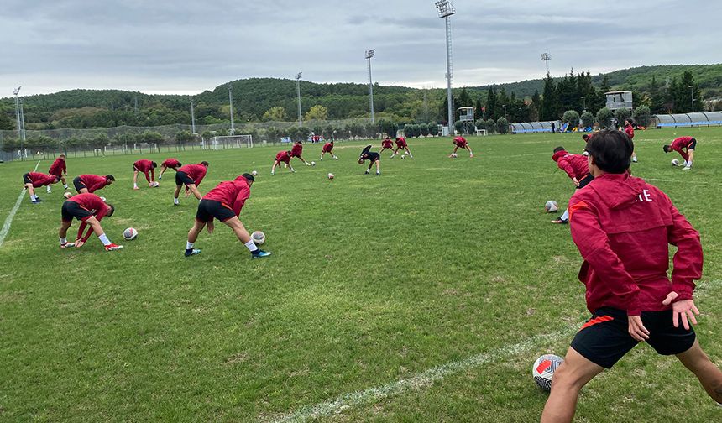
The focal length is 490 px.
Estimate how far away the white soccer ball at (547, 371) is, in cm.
384.8
